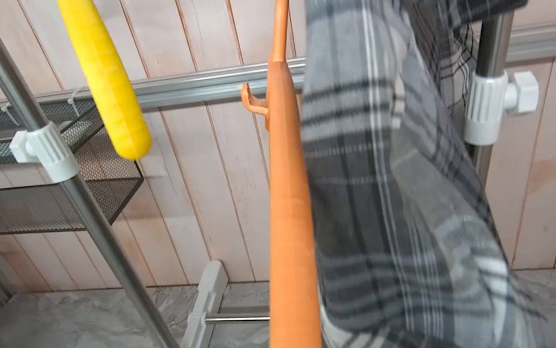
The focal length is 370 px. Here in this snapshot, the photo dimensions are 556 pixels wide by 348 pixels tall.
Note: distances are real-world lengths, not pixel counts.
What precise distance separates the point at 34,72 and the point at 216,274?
423 millimetres

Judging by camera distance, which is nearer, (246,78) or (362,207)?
(362,207)

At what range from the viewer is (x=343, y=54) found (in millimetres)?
116

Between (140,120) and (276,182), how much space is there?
8.5 cm

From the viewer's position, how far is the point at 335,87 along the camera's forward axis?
0.384 ft

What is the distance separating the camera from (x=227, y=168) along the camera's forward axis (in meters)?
0.613

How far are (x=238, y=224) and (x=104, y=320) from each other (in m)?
0.319

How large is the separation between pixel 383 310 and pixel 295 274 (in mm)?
49

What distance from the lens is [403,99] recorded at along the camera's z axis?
119 mm

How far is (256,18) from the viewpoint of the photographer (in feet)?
1.599

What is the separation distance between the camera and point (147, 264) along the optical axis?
0.769 m

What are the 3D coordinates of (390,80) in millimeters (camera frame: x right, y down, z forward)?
(36, -27, 115)

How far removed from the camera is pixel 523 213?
1.762 feet

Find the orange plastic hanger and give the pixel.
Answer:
[290,226]

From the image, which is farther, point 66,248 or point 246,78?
point 66,248

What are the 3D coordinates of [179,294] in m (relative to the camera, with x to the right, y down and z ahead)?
(-0.193, 0.223, 0.738)

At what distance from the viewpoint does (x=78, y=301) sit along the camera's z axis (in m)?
0.786

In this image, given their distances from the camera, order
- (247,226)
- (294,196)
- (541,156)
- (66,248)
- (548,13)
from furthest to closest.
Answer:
(66,248) → (247,226) → (541,156) → (548,13) → (294,196)
